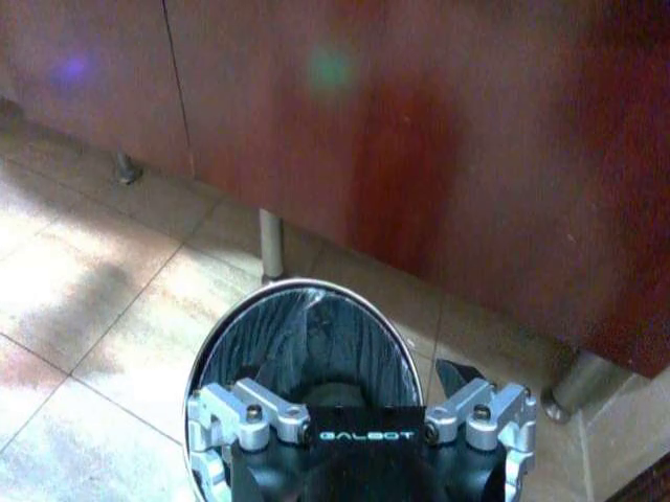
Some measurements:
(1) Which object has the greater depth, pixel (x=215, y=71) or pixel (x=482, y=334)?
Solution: Pixel (x=482, y=334)
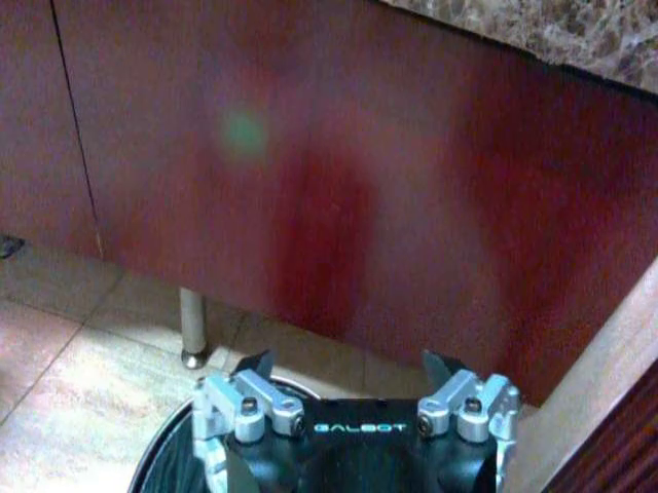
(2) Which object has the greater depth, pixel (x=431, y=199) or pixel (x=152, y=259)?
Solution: Pixel (x=152, y=259)
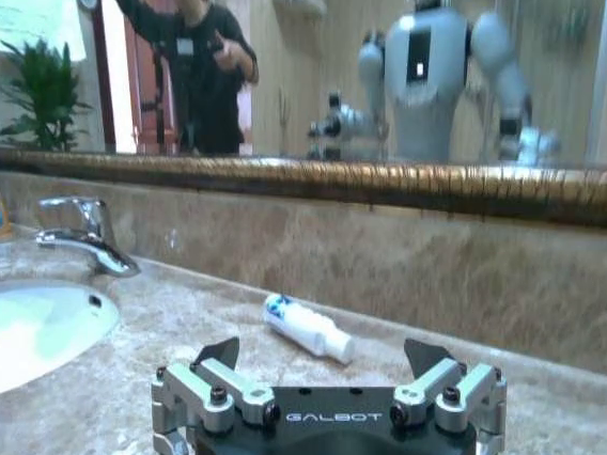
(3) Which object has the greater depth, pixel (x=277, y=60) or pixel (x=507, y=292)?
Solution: Pixel (x=277, y=60)
